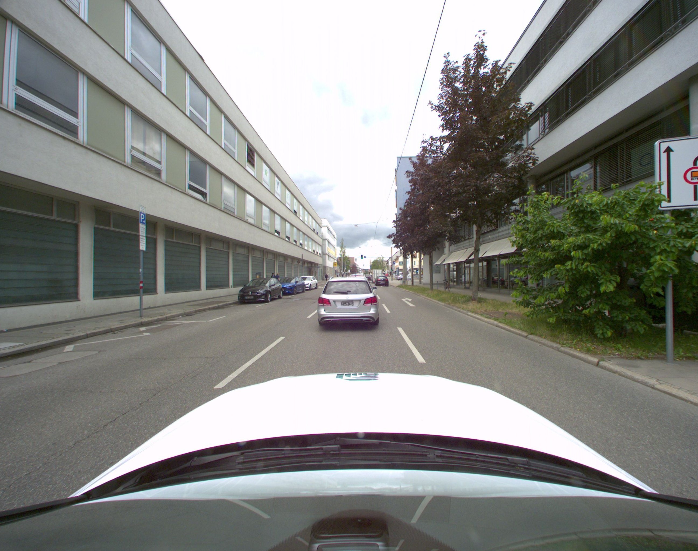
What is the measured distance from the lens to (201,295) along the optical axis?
15908 millimetres

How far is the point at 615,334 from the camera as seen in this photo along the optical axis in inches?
232

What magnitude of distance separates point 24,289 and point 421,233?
19.8 metres

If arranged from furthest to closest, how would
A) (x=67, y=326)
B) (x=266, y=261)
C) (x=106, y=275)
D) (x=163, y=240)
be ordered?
(x=266, y=261)
(x=163, y=240)
(x=106, y=275)
(x=67, y=326)

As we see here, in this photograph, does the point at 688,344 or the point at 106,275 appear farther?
the point at 106,275

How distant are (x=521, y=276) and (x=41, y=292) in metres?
14.0

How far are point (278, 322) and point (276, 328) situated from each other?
2.97ft

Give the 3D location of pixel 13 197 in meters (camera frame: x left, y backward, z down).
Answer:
(10.94, -8.40, -2.41)

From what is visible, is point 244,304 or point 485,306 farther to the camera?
point 244,304

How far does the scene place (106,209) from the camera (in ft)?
33.0

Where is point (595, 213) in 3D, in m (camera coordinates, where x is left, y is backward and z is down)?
(-4.79, -5.18, -1.19)

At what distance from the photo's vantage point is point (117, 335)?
721cm

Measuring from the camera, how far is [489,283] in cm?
2238

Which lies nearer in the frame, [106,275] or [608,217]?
[608,217]

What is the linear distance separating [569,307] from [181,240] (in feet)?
55.9

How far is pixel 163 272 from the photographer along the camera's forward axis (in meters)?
12.9

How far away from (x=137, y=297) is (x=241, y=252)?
10140mm

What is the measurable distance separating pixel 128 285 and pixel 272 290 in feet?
21.7

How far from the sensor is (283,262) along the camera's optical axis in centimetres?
3259

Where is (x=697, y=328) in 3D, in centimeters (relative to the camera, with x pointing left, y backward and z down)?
(-704, -535, 111)

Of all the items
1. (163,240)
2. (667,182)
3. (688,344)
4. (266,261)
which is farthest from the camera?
(266,261)

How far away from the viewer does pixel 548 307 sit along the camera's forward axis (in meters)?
6.63

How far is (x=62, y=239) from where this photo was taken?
28.2ft
